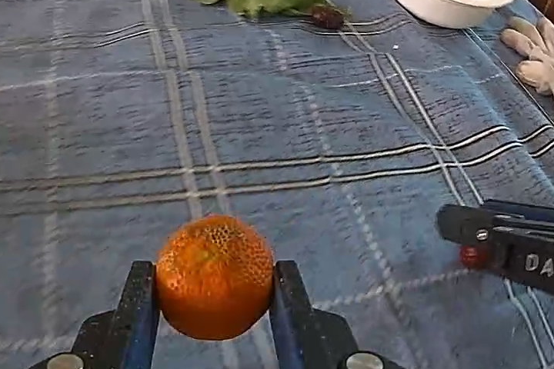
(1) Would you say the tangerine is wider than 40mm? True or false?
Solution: False.
